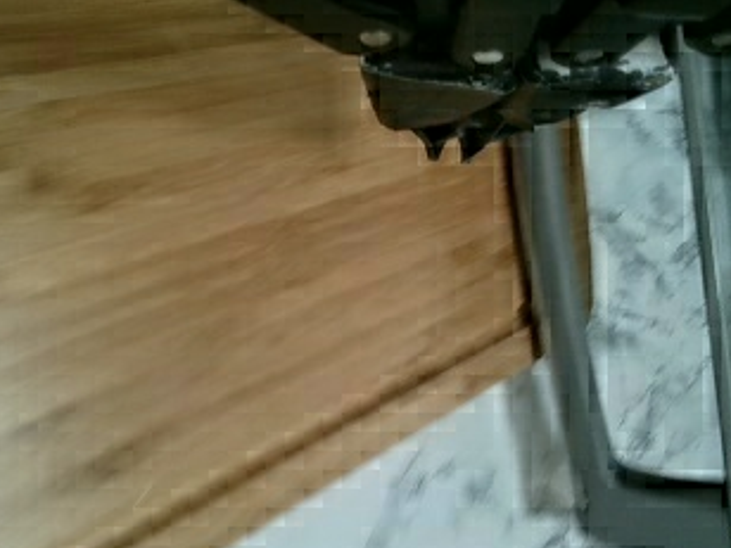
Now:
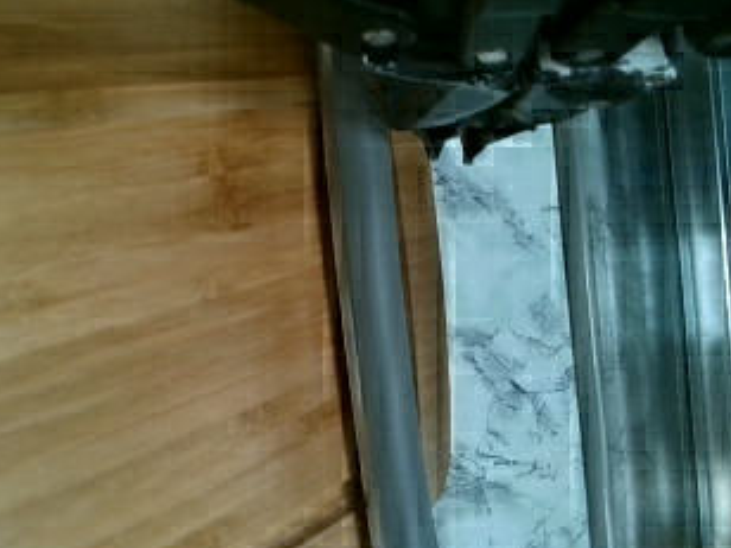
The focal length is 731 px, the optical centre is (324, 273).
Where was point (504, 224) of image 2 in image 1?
[626, 124]
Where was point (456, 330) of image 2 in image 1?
[592, 209]
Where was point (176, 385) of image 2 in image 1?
[414, 226]
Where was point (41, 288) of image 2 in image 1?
[338, 157]
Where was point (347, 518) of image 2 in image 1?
[523, 330]
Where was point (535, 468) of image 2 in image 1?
[655, 324]
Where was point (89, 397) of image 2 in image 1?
[367, 228]
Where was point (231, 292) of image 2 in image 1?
[444, 165]
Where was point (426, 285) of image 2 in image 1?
[572, 166]
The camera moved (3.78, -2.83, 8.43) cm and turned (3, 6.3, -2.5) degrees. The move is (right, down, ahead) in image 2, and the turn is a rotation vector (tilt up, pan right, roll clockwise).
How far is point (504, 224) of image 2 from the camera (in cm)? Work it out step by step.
In image 1: (626, 124)
Lens distortion: small
With the camera's turn undone = (626, 124) rotated by (-3, -6.3, 2.5) degrees = (539, 179)
Parallax in y = 179 - 224 = -45 px
Pixels from centre = 179 - 273 = -94 px
Depth = (focal length * move down - pixels from centre * move ahead) / parallax = (731 * (-2.83) - (-94) * 8.43) / (-45) = (-2068.73 - (-792.42)) / (-45) = -1276.31 / (-45) = 28.4 cm
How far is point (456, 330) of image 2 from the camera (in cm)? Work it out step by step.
In image 1: (592, 209)
Lens distortion: small
With the camera's turn undone = (592, 209) rotated by (-3, -6.3, 2.5) degrees = (505, 259)
Parallax in y = 259 - 330 = -71 px
Pixels from centre = 259 - 273 = -14 px
Depth = (focal length * move down - pixels from centre * move ahead) / parallax = (731 * (-2.83) - (-14) * 8.43) / (-71) = (-2068.73 - (-118.02)) / (-71) = -1950.71 / (-71) = 27.5 cm
